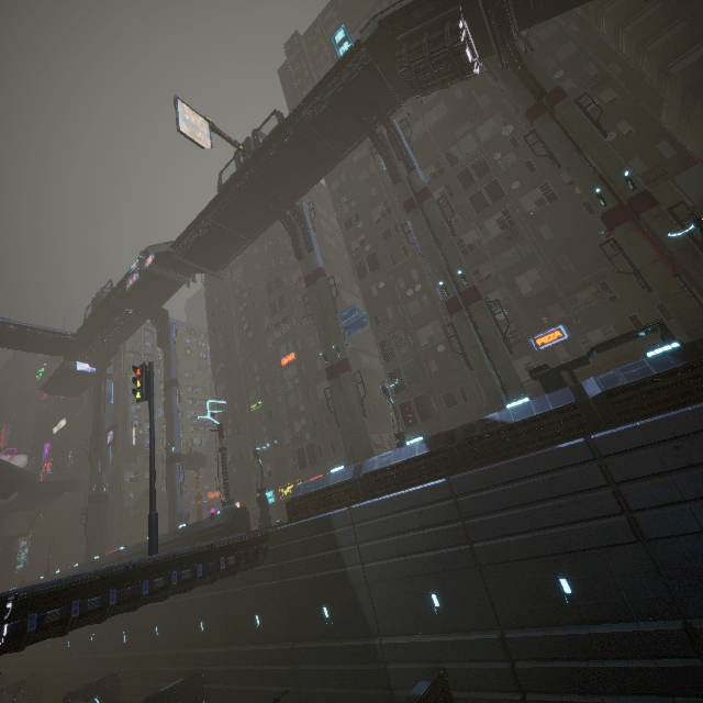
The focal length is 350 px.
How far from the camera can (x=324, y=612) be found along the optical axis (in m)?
18.9

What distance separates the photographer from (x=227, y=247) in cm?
3538

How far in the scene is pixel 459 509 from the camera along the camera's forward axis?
51.6 feet

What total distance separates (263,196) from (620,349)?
29.7 meters

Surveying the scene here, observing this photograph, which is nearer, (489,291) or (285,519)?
(489,291)

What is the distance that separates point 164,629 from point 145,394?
2043 centimetres

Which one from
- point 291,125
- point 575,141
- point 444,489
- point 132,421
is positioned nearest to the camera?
point 444,489

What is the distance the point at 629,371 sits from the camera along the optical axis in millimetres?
13797

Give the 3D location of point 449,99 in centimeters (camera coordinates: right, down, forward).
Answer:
(961, -2465, 3438)

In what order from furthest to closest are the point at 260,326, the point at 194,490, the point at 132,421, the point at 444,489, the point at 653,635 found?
the point at 194,490 → the point at 132,421 → the point at 260,326 → the point at 444,489 → the point at 653,635

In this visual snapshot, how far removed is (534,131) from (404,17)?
35.1 feet

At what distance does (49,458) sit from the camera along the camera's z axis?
77.1 m

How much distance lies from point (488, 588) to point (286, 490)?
2616cm

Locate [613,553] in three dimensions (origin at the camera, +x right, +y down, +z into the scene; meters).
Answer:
(9.32, 7.17, 12.50)

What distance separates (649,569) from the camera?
1188cm

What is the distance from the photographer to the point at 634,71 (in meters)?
25.1

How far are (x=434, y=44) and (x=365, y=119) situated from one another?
267 inches

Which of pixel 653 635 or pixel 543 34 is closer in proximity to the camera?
pixel 653 635

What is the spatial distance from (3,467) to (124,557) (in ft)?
108

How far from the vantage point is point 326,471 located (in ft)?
113

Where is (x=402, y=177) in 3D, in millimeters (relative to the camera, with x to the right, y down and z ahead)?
(3930, -13397, 27047)

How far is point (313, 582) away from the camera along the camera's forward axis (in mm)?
19484

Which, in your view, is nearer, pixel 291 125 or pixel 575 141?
pixel 575 141
